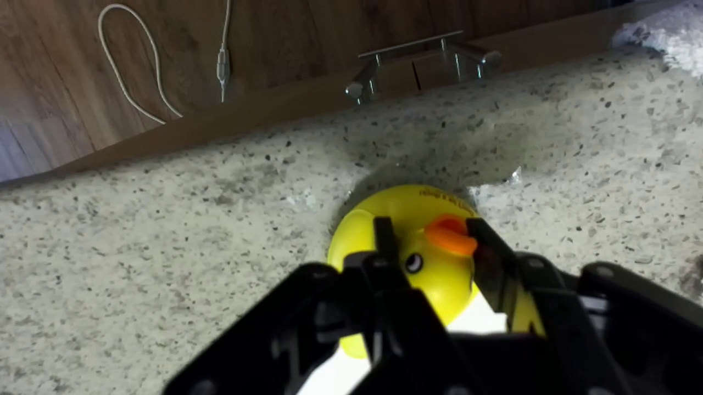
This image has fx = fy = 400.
Need depth of the spot at (x=54, y=353) from the camera.
approximately 26.4 cm
Depth reading at the spot at (x=118, y=339)?
approximately 25.3 cm
What's the range from the camera to the spot at (x=647, y=115)?
approximately 17.5 cm
Compare the depth of the spot at (x=579, y=326) and the spot at (x=70, y=49). Which is farther?
the spot at (x=70, y=49)
How far is the spot at (x=118, y=339) to the spot at (x=432, y=28)?
approximately 91.8 cm
